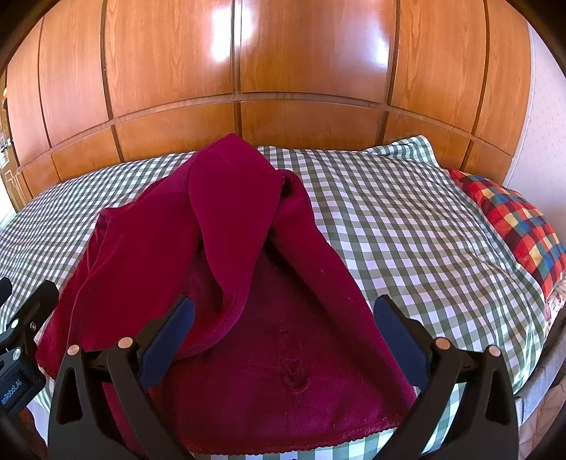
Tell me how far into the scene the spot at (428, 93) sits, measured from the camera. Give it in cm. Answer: 40.6 cm
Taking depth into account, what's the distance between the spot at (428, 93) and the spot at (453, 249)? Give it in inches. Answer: 18.5 in
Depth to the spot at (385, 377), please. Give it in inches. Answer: 5.5 in
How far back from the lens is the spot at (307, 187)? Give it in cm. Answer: 38.4 cm
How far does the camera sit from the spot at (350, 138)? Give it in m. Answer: 0.551 m
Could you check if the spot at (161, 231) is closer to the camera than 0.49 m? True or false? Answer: true
